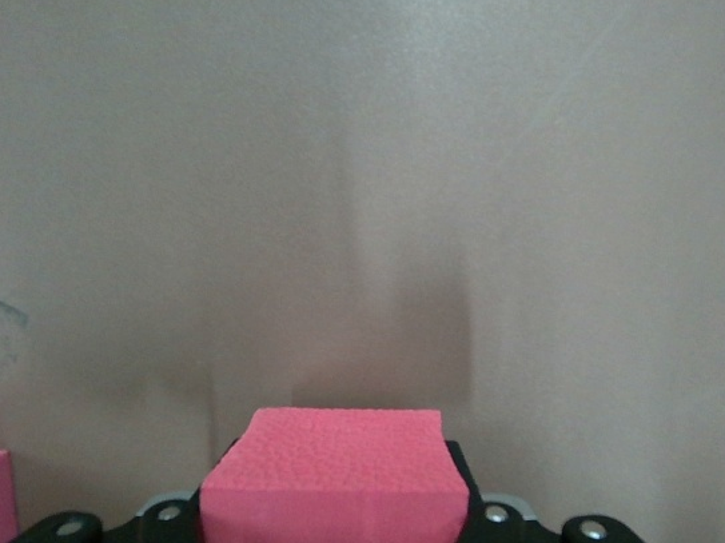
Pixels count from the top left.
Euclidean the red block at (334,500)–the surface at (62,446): 4.6 inches
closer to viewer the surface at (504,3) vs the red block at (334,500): the red block at (334,500)
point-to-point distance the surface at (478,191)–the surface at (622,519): 5.1 inches
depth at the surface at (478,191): 6.7 inches
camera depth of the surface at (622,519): 7.1 inches
